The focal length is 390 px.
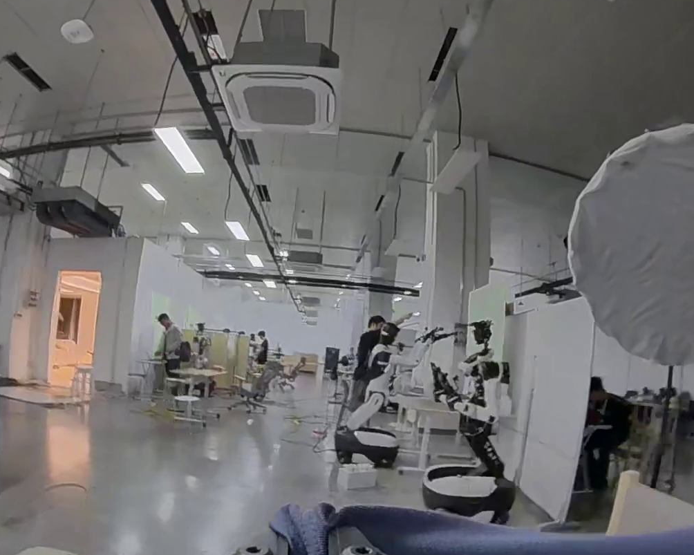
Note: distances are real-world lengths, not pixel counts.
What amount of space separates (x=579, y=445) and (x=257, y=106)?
374.9 centimetres

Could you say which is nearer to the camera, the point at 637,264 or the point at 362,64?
the point at 637,264

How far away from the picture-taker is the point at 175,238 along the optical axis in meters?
7.444

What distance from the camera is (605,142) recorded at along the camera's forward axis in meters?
5.826

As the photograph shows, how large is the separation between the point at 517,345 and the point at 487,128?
4.113 metres

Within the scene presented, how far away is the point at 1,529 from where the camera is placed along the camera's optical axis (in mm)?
1278

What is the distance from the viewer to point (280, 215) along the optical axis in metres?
8.430

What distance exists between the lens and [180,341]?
5926mm

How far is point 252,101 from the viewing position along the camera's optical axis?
320.4 cm

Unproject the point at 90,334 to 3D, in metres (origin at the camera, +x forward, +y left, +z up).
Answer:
(6.149, 4.696, -0.880)

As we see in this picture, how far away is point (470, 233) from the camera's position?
6.499 metres

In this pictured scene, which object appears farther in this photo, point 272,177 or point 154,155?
point 272,177

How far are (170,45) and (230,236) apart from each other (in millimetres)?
4033

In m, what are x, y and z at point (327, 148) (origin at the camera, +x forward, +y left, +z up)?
(7.308, 0.334, 2.456)

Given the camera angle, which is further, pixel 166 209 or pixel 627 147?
pixel 166 209

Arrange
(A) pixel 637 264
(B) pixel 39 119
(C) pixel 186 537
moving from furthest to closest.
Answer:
1. (B) pixel 39 119
2. (C) pixel 186 537
3. (A) pixel 637 264

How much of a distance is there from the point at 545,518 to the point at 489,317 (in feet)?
7.363

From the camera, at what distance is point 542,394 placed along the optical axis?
3155 mm

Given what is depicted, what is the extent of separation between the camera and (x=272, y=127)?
11.819 feet

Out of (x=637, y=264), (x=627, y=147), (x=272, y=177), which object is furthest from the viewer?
(x=272, y=177)

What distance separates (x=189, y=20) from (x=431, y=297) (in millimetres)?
5241

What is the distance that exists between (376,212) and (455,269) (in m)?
2.535

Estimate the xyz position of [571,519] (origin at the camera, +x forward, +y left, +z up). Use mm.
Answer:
(2450, -1903, -1832)
